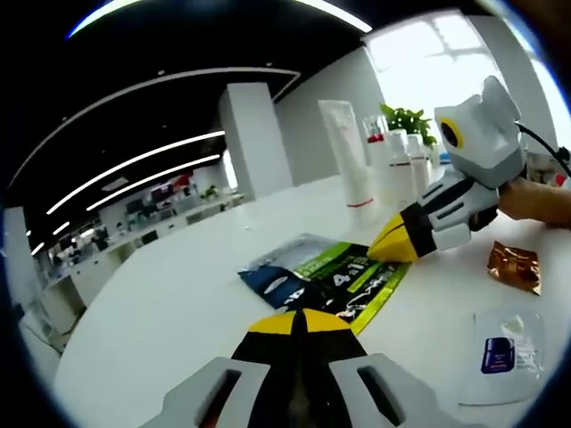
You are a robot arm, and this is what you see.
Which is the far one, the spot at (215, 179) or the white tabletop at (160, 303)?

My answer is the spot at (215, 179).

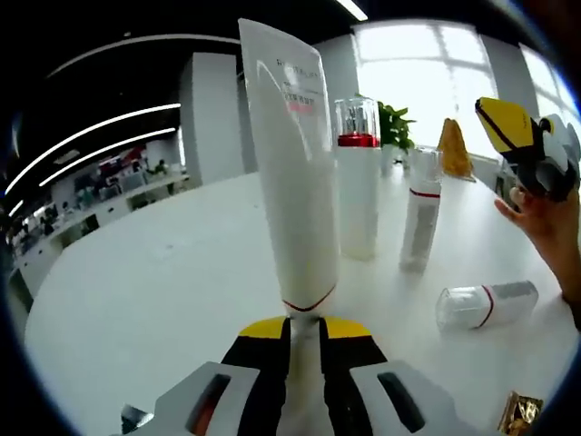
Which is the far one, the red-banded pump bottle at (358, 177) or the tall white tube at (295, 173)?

My answer is the red-banded pump bottle.

